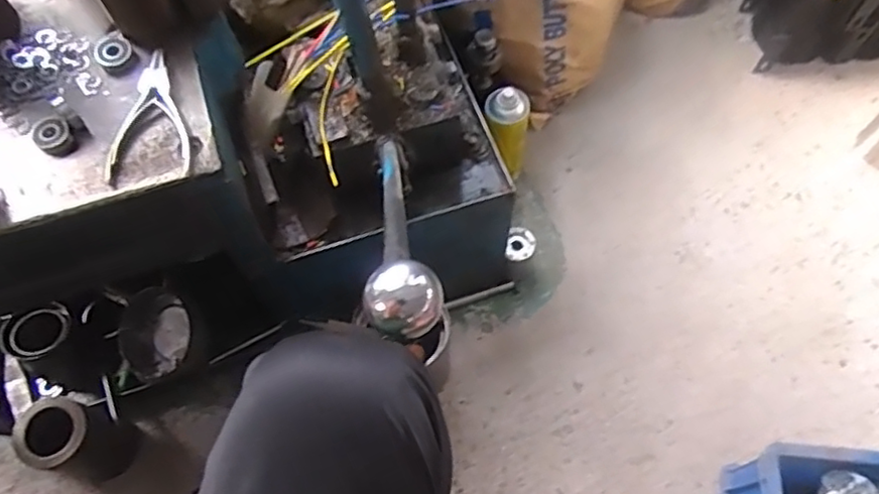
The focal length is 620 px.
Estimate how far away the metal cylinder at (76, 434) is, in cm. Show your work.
Opposite edges: (14, 424), (136, 454)
Physical size ≈ 16.5 cm
Size in the image = √((136 - 14)² + (454 - 424)²) = 126 px
Distance = focal length × physical size / size in the image = 620 × 16.5 / 126 = 81.2 cm
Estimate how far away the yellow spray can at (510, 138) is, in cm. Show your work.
Opposite edges: (491, 92), (521, 171)
Physical size ≈ 13.0 cm
Size in the image = √((521 - 491)² + (171 - 92)²) = 85 px
Distance = focal length × physical size / size in the image = 620 × 13.0 / 85 = 94.8 cm
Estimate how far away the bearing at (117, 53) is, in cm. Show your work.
Opposite edges: (101, 38), (126, 70)
Physical size ≈ 3.7 cm
Size in the image = √((126 - 101)² + (70 - 38)²) = 41 px
Distance = focal length × physical size / size in the image = 620 × 3.7 / 41 = 56.0 cm
